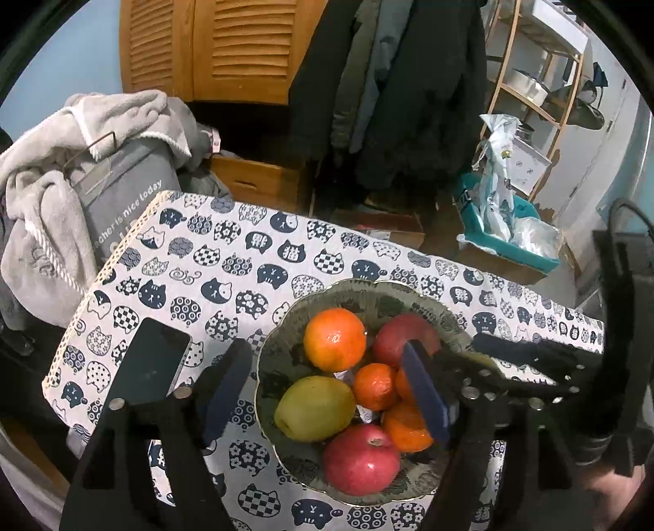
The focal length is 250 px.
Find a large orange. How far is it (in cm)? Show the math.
Pixel: (334, 336)
Edges: (303, 340), (365, 340)
Apparent size = 365 − 303 = 62 px
Physical size ≈ 6.2 cm
Distance = focal length × physical size ÷ apparent size = 250 × 6.2 ÷ 62 = 25.0 cm
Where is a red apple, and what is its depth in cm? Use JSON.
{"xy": [362, 460], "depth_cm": 15.2}
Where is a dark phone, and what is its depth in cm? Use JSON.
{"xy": [151, 366], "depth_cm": 21.9}
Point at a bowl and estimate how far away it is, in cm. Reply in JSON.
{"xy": [282, 364], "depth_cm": 26.4}
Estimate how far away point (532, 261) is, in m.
0.50
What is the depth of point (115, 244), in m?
0.30
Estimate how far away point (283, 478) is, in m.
0.18
